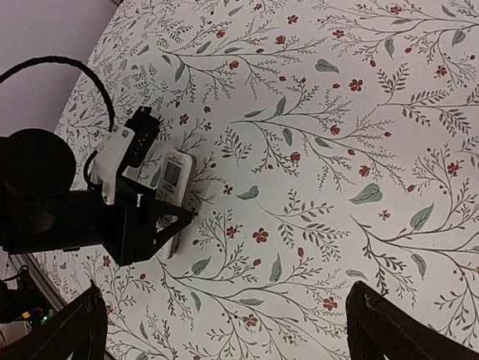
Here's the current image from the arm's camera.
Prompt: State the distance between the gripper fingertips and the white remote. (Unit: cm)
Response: I'd put it at 24.1 centimeters.

